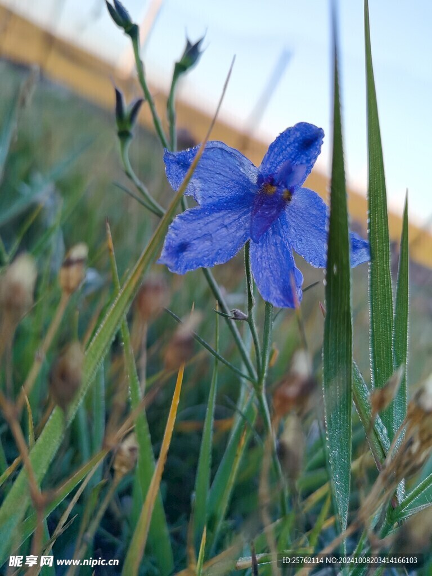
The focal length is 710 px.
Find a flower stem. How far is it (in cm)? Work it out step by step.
Position in the image: (265, 404)
Edge pixels: (266, 302), (284, 514)
Apparent span = sqrt((284 - 266)^2 + (514 - 302)^2) = 213 px
True span ≈ 4.0 cm
Distance = focal length * true span / apparent span = 710 * 4.0 / 213 = 13.3 cm
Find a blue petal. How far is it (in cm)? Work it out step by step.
Position in the image: (213, 172)
Edge pixels: (166, 166), (256, 180)
Apparent span = sqrt((256 - 166)^2 + (180 - 166)^2) = 91 px
True span ≈ 1.7 cm
Distance = focal length * true span / apparent span = 710 * 1.7 / 91 = 13.3 cm
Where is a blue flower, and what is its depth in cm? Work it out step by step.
Position in the image: (253, 214)
Edge pixels: (172, 186), (367, 243)
Apparent span = sqrt((367 - 172)^2 + (243 - 186)^2) = 203 px
True span ≈ 3.9 cm
Distance = focal length * true span / apparent span = 710 * 3.9 / 203 = 13.6 cm
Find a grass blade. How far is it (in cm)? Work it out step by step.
Position in the image: (337, 322)
Edge pixels: (333, 28), (343, 526)
Apparent span = sqrt((343 - 333)^2 + (526 - 28)^2) = 498 px
True span ≈ 8.5 cm
Distance = focal length * true span / apparent span = 710 * 8.5 / 498 = 12.1 cm
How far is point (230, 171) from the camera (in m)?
0.135
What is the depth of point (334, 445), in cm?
12.6
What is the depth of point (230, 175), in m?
0.135
